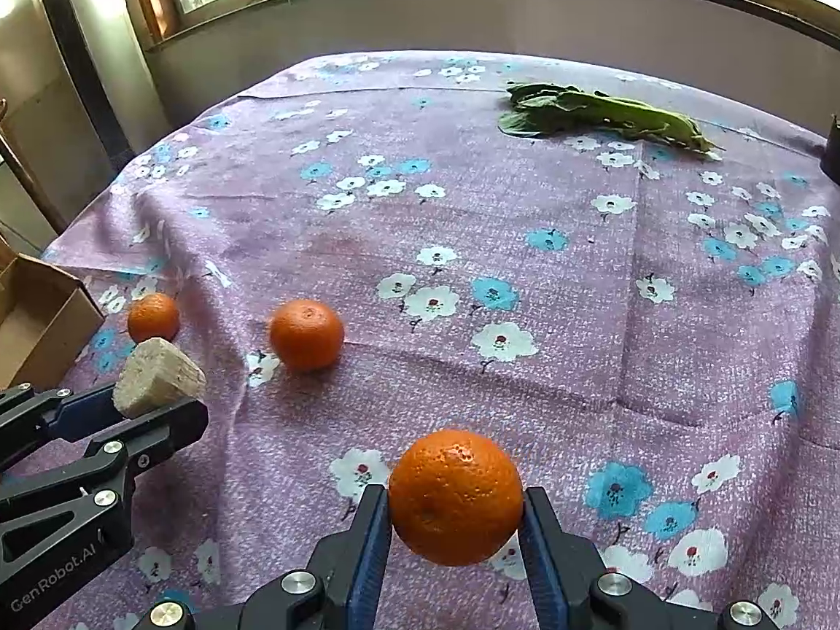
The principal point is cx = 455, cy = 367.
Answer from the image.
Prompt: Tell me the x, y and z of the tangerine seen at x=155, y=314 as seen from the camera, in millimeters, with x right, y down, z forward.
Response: -168, -38, 214

